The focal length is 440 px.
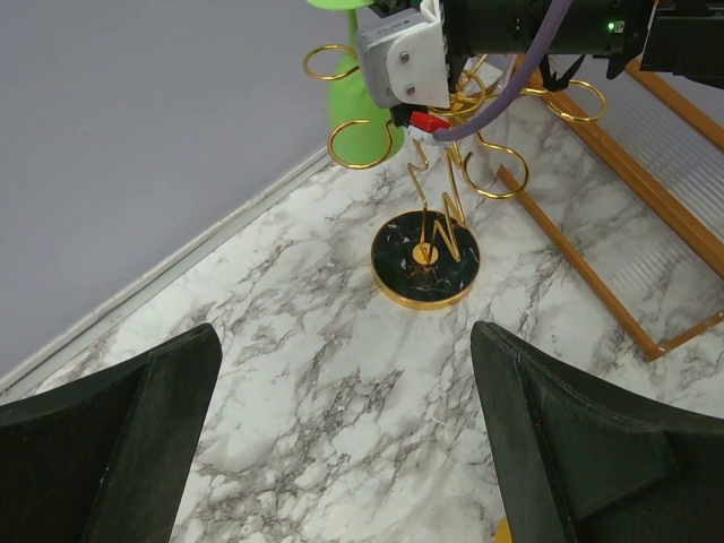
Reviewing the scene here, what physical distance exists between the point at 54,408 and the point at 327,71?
67.2 centimetres

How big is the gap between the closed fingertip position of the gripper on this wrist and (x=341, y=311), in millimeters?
463

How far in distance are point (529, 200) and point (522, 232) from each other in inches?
1.88

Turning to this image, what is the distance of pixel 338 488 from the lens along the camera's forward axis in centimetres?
50.6

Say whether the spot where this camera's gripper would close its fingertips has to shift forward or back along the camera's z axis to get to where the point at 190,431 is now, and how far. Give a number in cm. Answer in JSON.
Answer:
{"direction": "back", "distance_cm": 2.6}

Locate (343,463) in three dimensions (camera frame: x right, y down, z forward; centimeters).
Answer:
(-2.7, 21.8, 51.9)

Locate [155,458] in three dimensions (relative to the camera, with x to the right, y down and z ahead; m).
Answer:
(-0.049, 0.042, 0.103)

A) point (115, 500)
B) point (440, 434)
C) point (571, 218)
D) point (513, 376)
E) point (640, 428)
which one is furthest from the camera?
point (571, 218)

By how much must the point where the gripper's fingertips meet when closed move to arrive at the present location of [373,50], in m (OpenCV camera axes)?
(0.011, -0.142, 0.091)

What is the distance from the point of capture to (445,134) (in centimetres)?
24.7

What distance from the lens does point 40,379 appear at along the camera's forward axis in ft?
1.905

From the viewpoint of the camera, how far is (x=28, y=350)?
58.7 cm

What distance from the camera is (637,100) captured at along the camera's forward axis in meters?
0.656

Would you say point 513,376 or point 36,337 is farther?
point 36,337

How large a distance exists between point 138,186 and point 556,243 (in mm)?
571

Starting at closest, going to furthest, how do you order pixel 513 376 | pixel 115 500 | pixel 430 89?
pixel 115 500, pixel 513 376, pixel 430 89

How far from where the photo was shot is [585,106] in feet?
2.410

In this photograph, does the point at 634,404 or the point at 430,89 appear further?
the point at 430,89

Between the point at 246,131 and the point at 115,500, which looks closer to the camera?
the point at 115,500

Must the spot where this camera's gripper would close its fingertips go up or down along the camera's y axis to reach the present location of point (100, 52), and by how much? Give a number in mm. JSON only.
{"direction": "up", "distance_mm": 238}

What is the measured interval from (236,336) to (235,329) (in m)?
0.010

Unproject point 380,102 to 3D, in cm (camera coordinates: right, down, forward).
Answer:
(0.9, -10.4, 26.2)

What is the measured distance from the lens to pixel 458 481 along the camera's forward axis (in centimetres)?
50.5

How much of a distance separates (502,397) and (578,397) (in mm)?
37

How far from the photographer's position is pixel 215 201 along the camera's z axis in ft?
2.184

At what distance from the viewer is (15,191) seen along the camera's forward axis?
455mm

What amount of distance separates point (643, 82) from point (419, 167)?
335 millimetres
